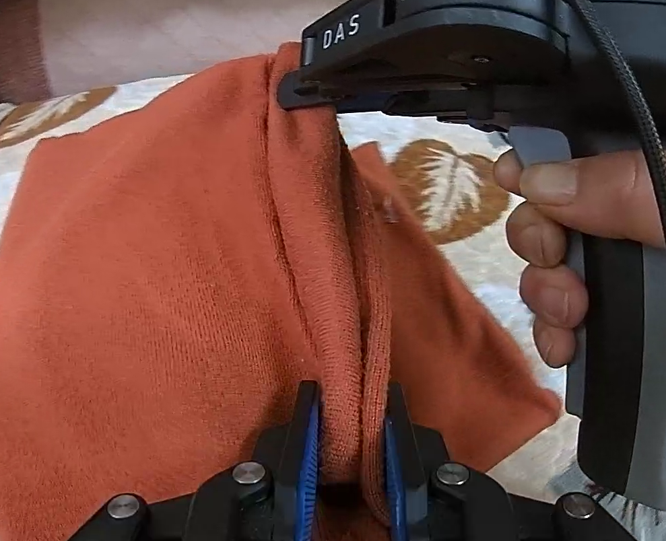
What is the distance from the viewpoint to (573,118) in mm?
79

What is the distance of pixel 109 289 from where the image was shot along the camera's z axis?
0.126 meters

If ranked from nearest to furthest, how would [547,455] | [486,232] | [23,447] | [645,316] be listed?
[645,316]
[23,447]
[547,455]
[486,232]

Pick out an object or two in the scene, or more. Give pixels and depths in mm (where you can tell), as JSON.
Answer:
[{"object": "orange garment", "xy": [156, 292], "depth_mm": 126}, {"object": "black cable", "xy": [648, 117]}]

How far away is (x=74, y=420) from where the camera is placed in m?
0.108

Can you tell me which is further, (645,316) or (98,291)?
(98,291)

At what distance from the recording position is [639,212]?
0.217 feet

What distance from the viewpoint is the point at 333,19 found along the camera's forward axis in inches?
3.86

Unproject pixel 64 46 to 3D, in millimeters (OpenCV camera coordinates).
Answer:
(-290, -243, 328)

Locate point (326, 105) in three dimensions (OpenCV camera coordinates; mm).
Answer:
(-3, -70, 166)

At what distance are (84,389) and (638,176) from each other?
0.521 feet

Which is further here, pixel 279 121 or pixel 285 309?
pixel 279 121

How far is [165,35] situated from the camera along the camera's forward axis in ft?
1.219

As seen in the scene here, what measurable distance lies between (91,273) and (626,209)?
157mm

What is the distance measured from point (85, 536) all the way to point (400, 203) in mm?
260

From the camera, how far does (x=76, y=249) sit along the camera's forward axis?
133 mm

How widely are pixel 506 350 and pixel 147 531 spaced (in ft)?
0.689

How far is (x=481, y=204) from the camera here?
341 millimetres
